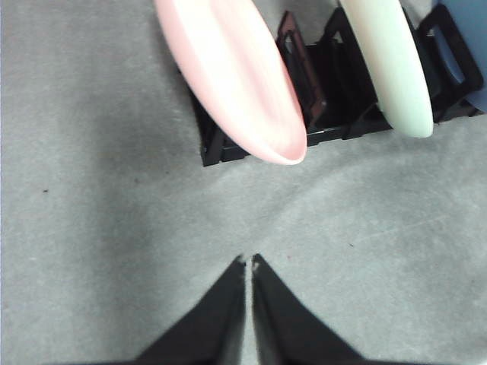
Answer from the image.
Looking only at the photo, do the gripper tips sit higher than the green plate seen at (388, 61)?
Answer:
No.
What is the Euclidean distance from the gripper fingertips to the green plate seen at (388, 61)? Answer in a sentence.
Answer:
The green plate is 199 mm away.
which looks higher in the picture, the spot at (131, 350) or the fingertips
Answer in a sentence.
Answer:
The fingertips are higher in the picture.
